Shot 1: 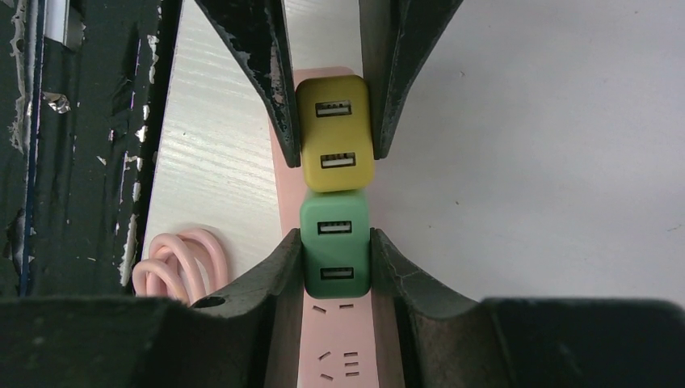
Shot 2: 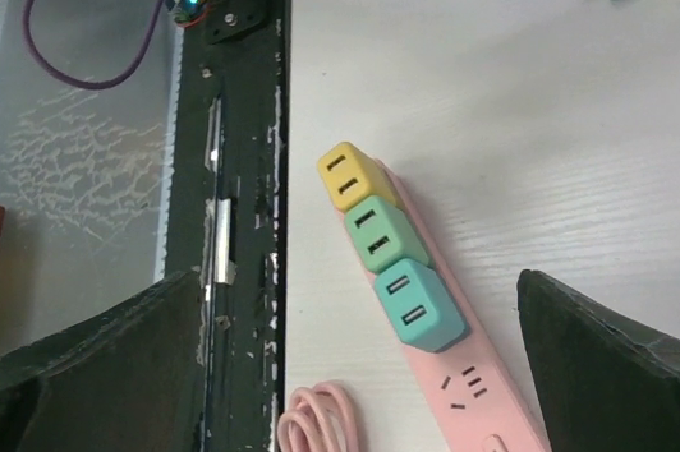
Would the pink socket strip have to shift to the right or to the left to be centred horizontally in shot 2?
left
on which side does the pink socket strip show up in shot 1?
left
